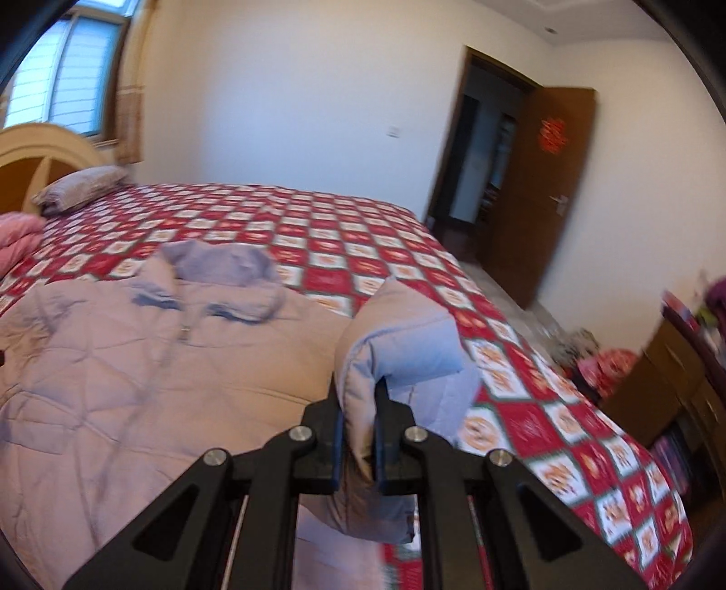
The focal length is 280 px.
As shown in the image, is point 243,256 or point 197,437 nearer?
point 197,437

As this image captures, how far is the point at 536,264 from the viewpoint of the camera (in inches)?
73.52

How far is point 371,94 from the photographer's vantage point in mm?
1643

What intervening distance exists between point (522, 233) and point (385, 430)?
2534mm

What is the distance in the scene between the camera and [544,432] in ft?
0.960

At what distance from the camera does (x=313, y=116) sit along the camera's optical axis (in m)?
1.694

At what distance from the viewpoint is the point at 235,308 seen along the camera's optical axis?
374mm

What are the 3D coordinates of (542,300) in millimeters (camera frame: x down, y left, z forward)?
(-78, -1523, 1868)

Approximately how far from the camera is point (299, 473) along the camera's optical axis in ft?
0.208

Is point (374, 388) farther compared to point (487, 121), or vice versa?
point (487, 121)

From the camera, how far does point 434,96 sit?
1667 mm

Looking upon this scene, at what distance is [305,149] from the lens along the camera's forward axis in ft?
6.027

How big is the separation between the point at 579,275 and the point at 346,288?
73.91 inches

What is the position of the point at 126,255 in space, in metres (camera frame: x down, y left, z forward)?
(-0.131, 0.548, 0.495)

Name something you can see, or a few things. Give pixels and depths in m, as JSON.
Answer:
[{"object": "jacket", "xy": [136, 363], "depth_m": 0.248}, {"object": "sleeve cuff", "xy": [399, 345], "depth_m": 0.102}]

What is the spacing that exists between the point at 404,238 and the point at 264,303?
1.971 ft

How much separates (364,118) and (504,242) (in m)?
1.660

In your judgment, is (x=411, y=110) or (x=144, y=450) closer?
(x=144, y=450)
